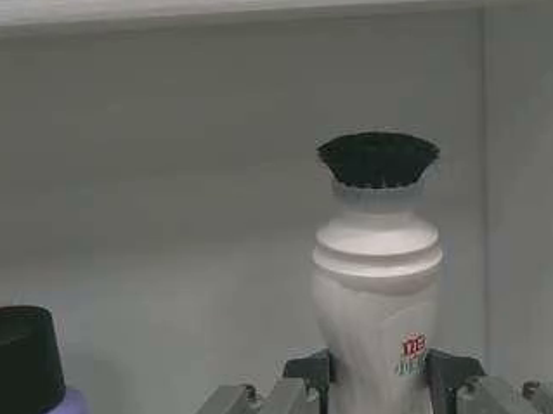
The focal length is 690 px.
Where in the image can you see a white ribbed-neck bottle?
(378, 295)

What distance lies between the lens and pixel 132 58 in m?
0.255

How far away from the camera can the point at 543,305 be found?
0.243 metres

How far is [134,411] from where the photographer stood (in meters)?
0.282

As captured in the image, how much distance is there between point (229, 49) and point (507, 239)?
132 mm

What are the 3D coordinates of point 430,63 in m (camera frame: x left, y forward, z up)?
(-0.062, 0.272, 0.058)

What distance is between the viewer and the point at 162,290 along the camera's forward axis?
0.275 m

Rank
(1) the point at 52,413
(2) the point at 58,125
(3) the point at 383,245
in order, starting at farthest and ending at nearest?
1. (2) the point at 58,125
2. (1) the point at 52,413
3. (3) the point at 383,245

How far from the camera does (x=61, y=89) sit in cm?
25.4

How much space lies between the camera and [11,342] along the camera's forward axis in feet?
0.689

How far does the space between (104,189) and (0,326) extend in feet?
0.214

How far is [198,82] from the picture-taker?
0.261 m

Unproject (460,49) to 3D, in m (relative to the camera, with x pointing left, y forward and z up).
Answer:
(-0.075, 0.272, 0.064)

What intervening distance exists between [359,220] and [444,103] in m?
0.113

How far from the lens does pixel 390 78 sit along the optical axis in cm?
27.1

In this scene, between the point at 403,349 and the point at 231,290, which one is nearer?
the point at 403,349

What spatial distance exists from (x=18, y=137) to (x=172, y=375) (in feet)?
0.358

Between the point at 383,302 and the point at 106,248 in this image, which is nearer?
the point at 383,302
